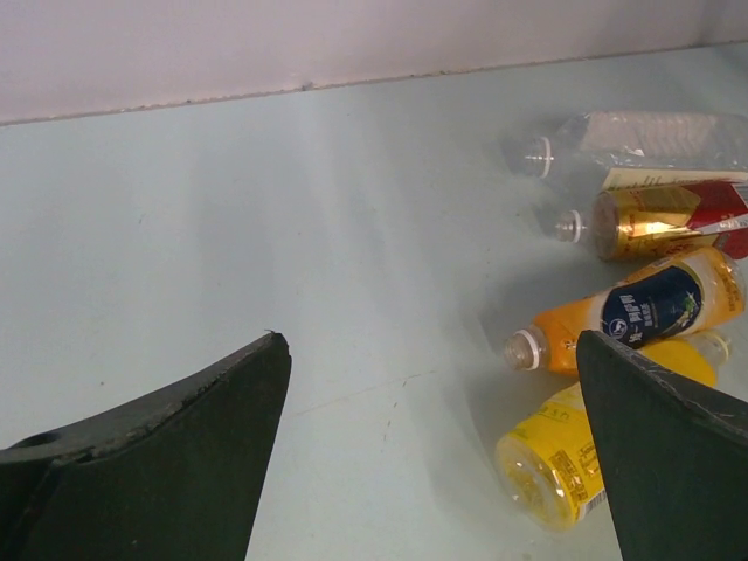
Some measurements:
Input: Relative to the yellow bottle @ (681, 295), is steering to the left a move away from or toward it?
Output: Away from.
Input: Relative to the gripper in the camera image, which side does the yellow bottle @ (681, 295) leave unoccupied, right or left?
Output: Left.
